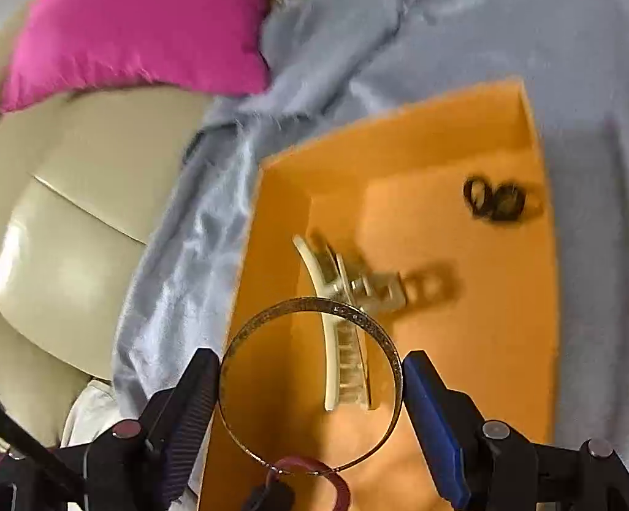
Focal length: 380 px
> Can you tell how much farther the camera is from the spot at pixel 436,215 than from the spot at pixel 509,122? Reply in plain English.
About 46 mm further away.
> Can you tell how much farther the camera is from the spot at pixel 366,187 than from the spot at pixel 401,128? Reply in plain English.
About 63 mm further away.
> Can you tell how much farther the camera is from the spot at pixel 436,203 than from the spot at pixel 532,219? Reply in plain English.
About 47 mm further away.
